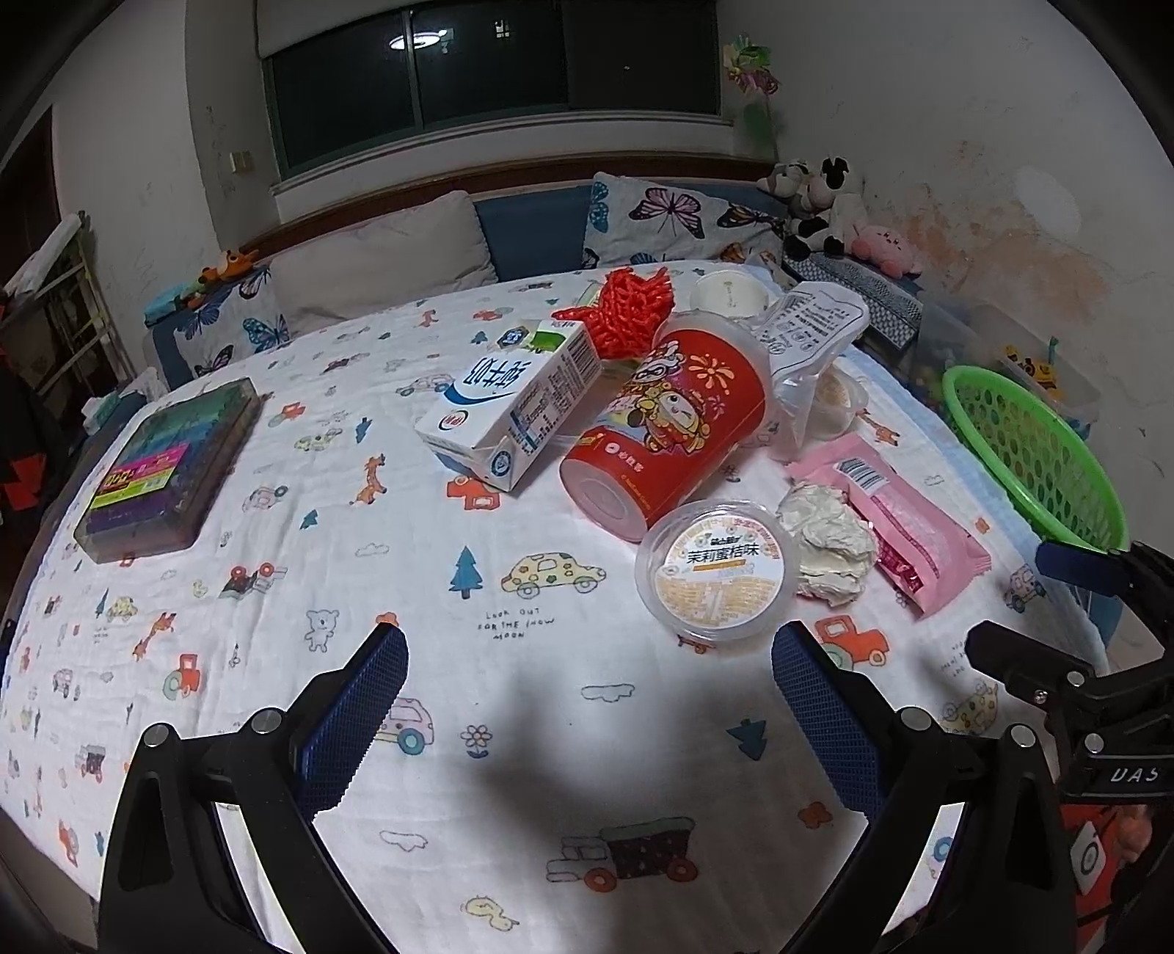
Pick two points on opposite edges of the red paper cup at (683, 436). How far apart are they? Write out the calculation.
Actual size ≈ 6.3 cm
Edge pixels: (620, 390), (720, 463)
Size in pixels = √((720 - 620)² + (463 - 390)²) = 124 px
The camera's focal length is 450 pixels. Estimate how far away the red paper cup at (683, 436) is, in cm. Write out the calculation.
Depth = focal length × actual size / size in pixels = 450 × 6.3 / 124 = 22.9 cm
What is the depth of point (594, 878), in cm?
12.5
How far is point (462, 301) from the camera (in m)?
0.52
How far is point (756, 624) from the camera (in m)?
0.16
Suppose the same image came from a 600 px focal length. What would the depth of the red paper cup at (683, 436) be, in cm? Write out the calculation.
Depth = focal length × actual size / size in pixels = 600 × 6.3 / 124 = 30.5 cm
